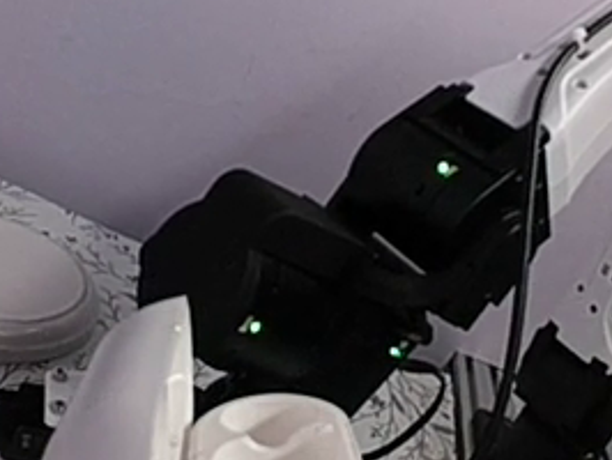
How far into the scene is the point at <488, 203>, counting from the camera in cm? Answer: 31.1
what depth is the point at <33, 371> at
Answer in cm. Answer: 51.4
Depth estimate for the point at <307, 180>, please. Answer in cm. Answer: 76.8
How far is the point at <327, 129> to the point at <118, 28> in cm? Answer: 23.1
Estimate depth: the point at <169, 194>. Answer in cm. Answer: 79.1
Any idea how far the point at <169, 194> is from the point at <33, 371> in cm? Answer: 31.2
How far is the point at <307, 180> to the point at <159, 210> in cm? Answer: 15.7
